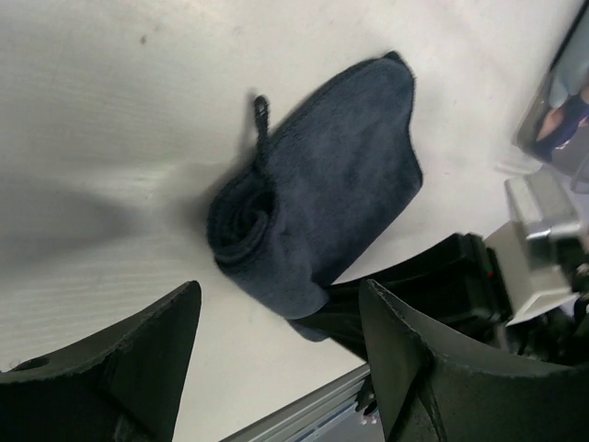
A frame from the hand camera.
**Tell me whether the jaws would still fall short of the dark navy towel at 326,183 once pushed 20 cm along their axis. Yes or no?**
No

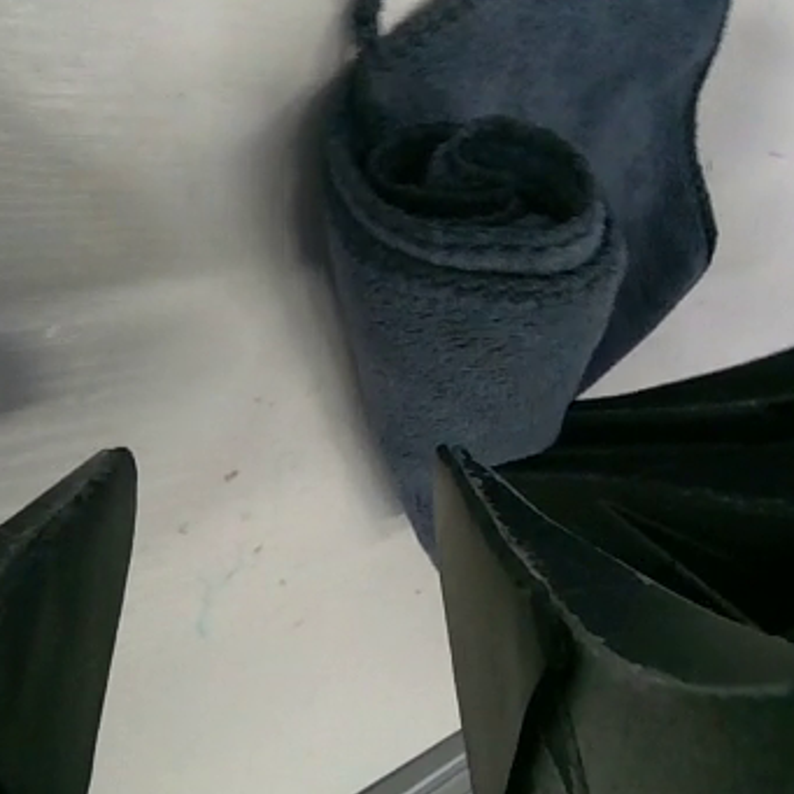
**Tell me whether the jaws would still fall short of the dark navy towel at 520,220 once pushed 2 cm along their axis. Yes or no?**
Yes

